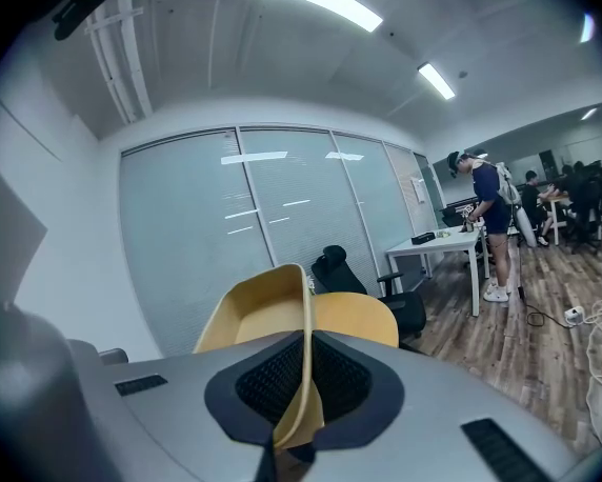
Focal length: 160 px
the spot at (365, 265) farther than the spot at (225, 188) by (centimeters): 42
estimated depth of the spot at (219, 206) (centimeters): 113
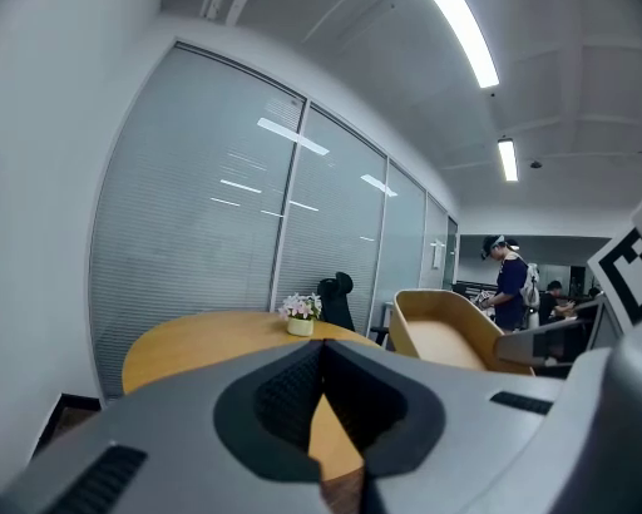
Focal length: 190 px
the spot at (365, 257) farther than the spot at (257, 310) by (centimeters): 58
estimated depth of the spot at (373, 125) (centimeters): 172
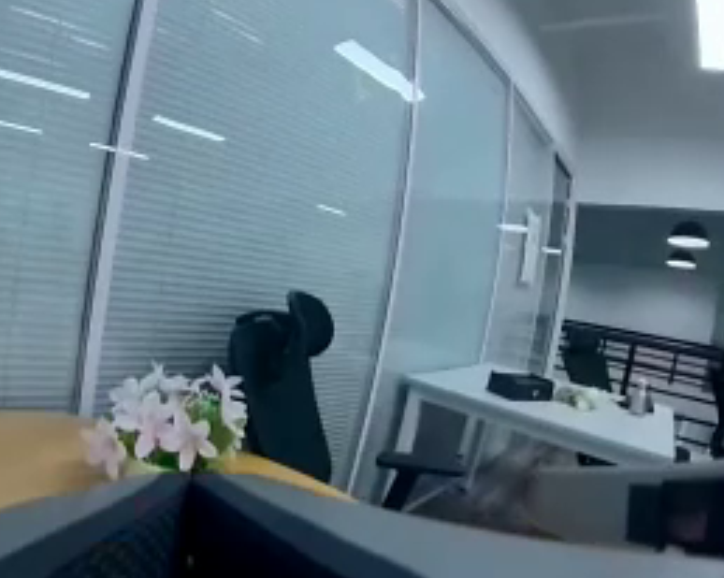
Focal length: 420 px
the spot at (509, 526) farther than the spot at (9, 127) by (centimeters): 163
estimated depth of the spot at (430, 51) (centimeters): 168
